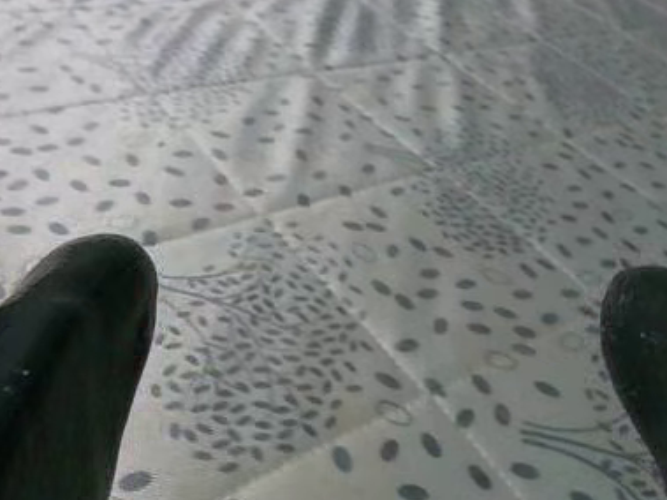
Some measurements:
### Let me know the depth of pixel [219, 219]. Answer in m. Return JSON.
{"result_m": 0.291}

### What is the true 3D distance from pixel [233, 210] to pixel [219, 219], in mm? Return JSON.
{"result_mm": 8}

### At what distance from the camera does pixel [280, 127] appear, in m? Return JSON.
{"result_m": 0.352}

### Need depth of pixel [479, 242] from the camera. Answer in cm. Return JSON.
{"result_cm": 31.2}

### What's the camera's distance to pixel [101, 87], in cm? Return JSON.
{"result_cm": 35.1}

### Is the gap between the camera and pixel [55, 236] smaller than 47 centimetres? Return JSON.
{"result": true}

